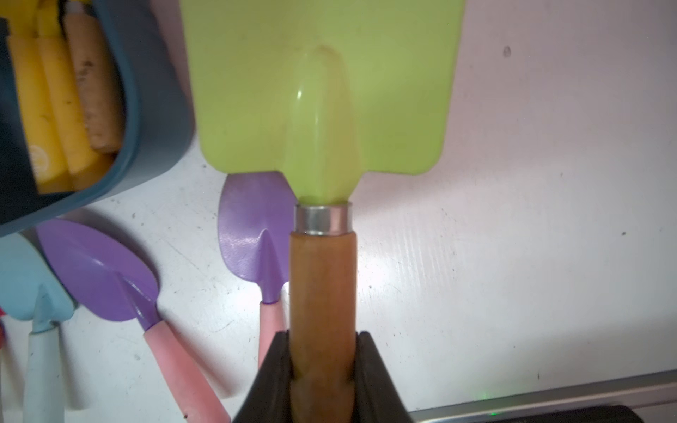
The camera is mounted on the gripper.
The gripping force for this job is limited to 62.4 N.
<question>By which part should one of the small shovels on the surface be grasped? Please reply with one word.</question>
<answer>Handle</answer>
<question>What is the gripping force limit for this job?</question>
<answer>The gripping force limit is 62.4 N.</answer>
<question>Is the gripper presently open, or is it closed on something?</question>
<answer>Closed on a handle</answer>
<question>Find the real distance, not the image one, between the spot at (308, 126) and the lime-green shovel near (322, 91).</question>
<answer>1.0 centimeters.</answer>
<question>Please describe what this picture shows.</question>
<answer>A gripper holds a small shovel with a lime-green blade and a brown handle above a pale surface, on which lie purple and light blue shovels with a dark blue-grey container of yellow and brown handles at the upper left.</answer>
